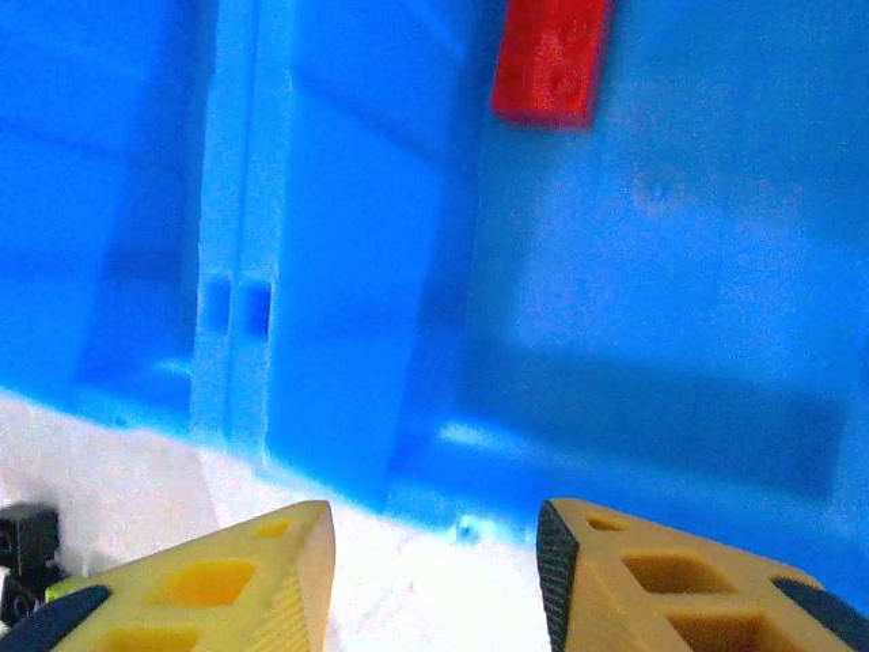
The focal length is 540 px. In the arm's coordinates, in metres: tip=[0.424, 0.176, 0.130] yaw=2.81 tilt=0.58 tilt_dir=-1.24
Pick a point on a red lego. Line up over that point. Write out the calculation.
Red lego: at (553, 44)
Spot straight below the gripper: (551, 418)
Error right in the picture ≈ 0.006 m
Error up in the picture ≈ 0.127 m
Picture right, in the arm's axes = (cos(yaw), sin(yaw)) = (cos(2.81), sin(2.81)) = (-0.946, 0.326)
Picture up, in the arm's axes = (-sin(yaw), cos(yaw)) = (-0.326, -0.946)
Move = error right · picture right + error up · picture up = 0.006 · (-0.946, 0.326) + 0.127 · (-0.326, -0.946) = (-0.047, -0.118) m
Goal = tip + move = (0.424, 0.176) + (-0.047, -0.118) = (0.377, 0.058) m
Distance to move = √((-0.047)² + (-0.118)²) = 0.127 m
Lined up before the move (within 0.02 m)? 0.127 ≥ 0.02, so no
